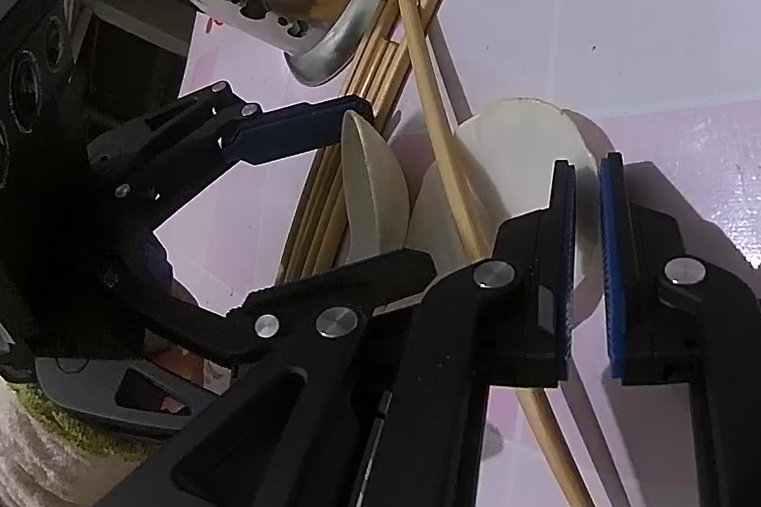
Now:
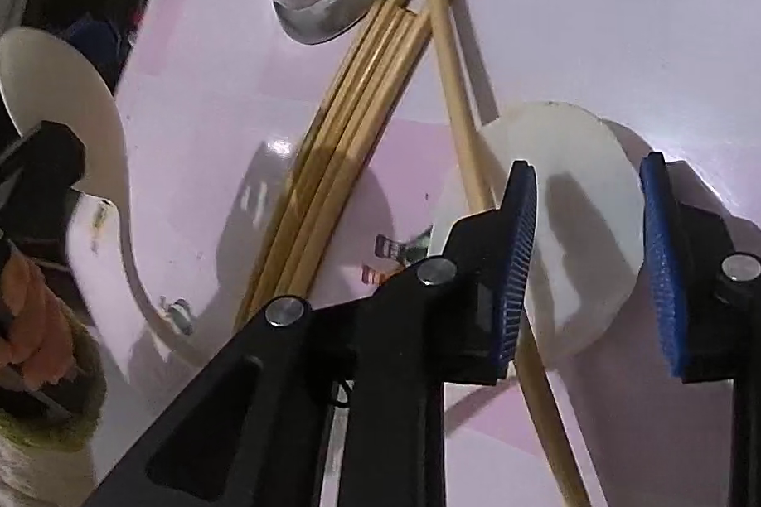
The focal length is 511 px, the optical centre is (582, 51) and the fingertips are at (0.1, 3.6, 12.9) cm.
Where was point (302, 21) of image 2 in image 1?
[308, 66]
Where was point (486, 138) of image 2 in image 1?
[461, 139]
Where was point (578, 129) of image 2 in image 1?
[544, 123]
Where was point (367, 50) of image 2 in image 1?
[359, 80]
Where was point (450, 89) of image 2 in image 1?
[427, 102]
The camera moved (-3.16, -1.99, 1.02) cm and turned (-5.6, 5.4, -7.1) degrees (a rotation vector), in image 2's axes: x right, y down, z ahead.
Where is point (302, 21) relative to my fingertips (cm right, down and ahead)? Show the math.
Match in image 1: (308, 66)
Lens distortion: noticeable, but triangulation still works here
Without the rotation = (308, 66) rotated by (5.6, -5.4, 7.1) degrees = (244, -24)
Shift in x = 244 - 302 = -58 px
Pixels from centre = 244 - 582 = -338 px
Depth = (focal length * move right - pixels from centre * move ahead) / shift = (511 * (-3.16) - (-338) * 1.02) / (-58) = (-1614.76 - (-344.76)) / (-58) = -1270 / (-58) = 21.9 cm
Right of the camera ~ -13.5 cm
Down from the camera ~ -1.4 cm
From the fingertips = (right, down, depth) - fingertips = (-13.5, -1.4, 21.9) - (0.1, 3.6, 12.9) = (-13.6, -5.0, 9.0) cm
Would closing now pinch that exact spot? no
